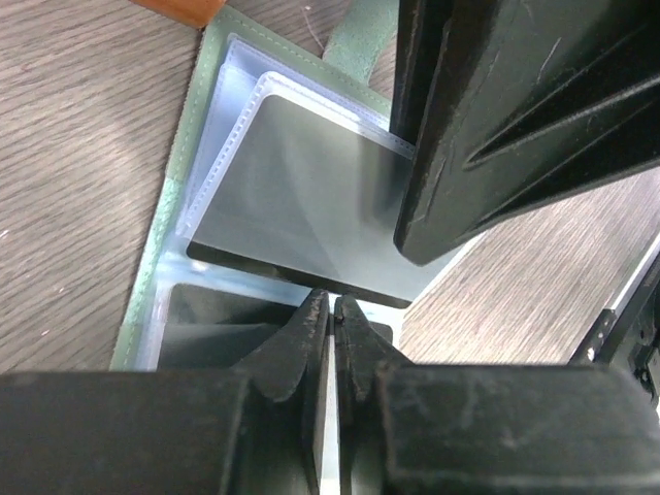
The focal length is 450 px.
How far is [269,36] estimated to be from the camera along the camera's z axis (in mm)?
153

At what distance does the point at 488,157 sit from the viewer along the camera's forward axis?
10.2cm

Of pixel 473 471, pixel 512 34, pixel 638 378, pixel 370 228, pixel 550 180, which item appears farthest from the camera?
pixel 638 378

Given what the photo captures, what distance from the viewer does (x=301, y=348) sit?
0.096 meters

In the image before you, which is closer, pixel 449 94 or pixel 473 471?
pixel 473 471

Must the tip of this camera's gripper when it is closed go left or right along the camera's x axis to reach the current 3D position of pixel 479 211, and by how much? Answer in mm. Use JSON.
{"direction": "right", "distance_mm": 40}

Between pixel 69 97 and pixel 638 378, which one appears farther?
pixel 638 378

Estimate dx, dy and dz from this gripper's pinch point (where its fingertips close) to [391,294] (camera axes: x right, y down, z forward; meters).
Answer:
(0.022, -0.002, 0.012)

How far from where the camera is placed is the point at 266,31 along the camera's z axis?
15.2 centimetres

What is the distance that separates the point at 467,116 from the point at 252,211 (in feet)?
0.202

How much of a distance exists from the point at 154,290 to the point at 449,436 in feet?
0.377

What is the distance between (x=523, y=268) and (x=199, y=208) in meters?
0.179

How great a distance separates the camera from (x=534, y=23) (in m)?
0.081

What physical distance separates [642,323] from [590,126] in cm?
25.4

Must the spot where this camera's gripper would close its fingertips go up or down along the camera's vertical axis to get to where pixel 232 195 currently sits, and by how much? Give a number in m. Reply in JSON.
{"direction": "up", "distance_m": 0.033}

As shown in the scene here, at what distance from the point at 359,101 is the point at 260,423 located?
0.151m

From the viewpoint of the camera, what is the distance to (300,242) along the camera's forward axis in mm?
136

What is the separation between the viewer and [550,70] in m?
0.091

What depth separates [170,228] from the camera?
0.436 feet

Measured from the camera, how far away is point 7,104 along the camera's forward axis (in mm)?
112

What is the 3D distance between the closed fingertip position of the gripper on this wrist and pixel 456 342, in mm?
84

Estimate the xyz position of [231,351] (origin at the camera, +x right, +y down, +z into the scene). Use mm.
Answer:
(-31, 32, 140)

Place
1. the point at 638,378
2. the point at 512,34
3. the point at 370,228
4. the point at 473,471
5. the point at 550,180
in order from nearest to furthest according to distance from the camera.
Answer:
the point at 473,471, the point at 512,34, the point at 550,180, the point at 370,228, the point at 638,378

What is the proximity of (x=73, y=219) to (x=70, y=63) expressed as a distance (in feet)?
0.137

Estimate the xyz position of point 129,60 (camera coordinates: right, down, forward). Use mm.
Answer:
(-57, -54, 128)

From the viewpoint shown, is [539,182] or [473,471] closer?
[473,471]

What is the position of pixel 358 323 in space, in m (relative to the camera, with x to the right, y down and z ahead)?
(0.007, 0.019, 0.114)
